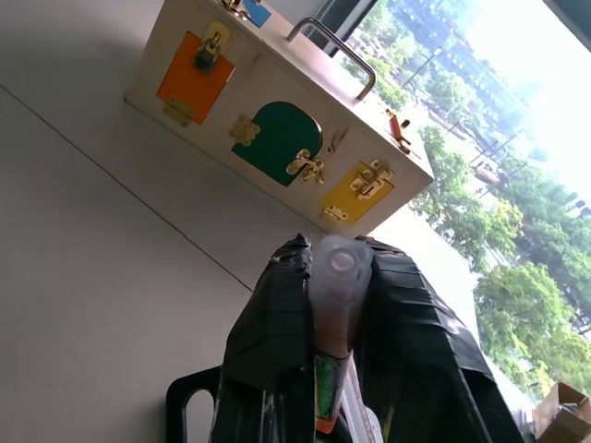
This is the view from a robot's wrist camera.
Prompt: Between the spot at <447, 310> and the spot at <271, 63>, which is at greater depth?
Response: The spot at <271, 63> sits farther back.

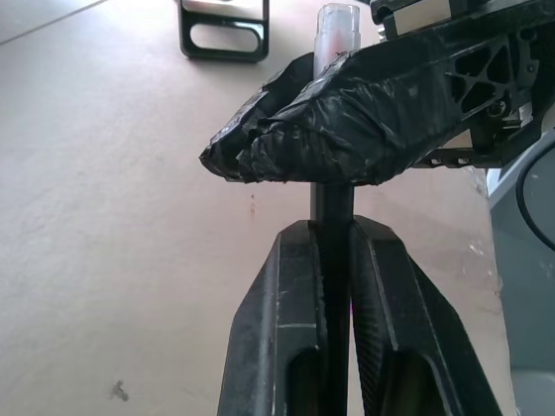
Prompt: Between the spot at <545, 66> and the spot at <192, 260>, which is at greater depth?
Response: The spot at <192, 260> sits farther back.

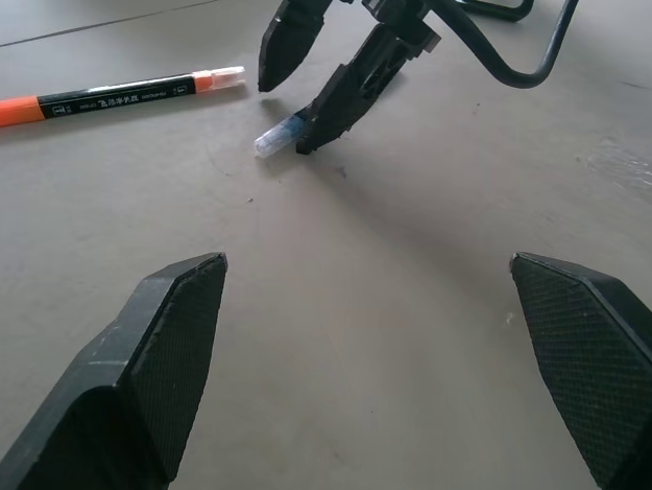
Prompt: Between the spot at <537, 303> and the spot at <167, 382>, which is at greater depth?
Response: The spot at <537, 303> sits farther back.

